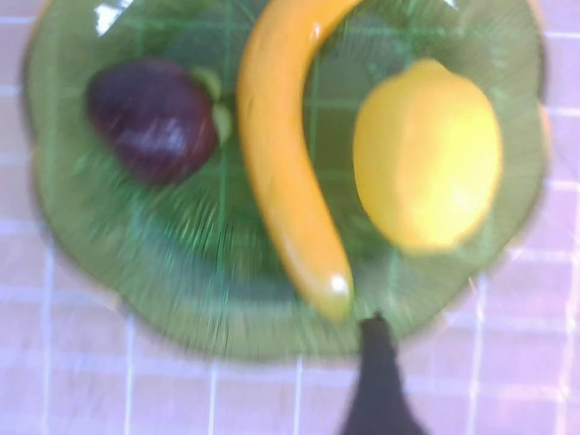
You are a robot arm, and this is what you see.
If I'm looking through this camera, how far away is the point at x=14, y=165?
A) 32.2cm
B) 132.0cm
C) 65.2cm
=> A)
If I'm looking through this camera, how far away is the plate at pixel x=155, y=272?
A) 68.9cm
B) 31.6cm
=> B)
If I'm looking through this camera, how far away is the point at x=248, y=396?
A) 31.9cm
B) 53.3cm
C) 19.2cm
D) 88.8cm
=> A)
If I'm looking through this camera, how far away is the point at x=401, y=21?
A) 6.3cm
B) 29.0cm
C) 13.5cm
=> B)
